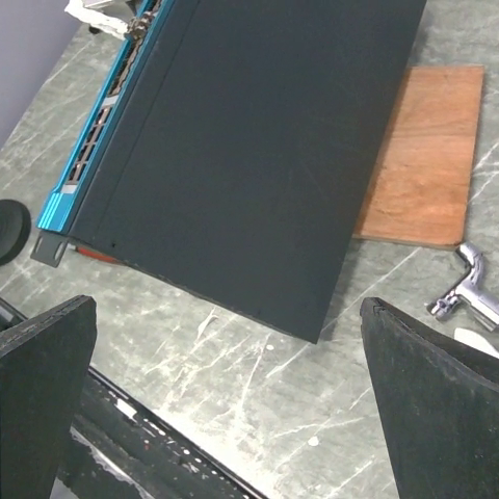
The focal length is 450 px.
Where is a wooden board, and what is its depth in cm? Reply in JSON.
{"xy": [414, 212], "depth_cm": 48.8}
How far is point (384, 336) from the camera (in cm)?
12.1
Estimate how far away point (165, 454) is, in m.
0.507
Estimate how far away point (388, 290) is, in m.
0.483
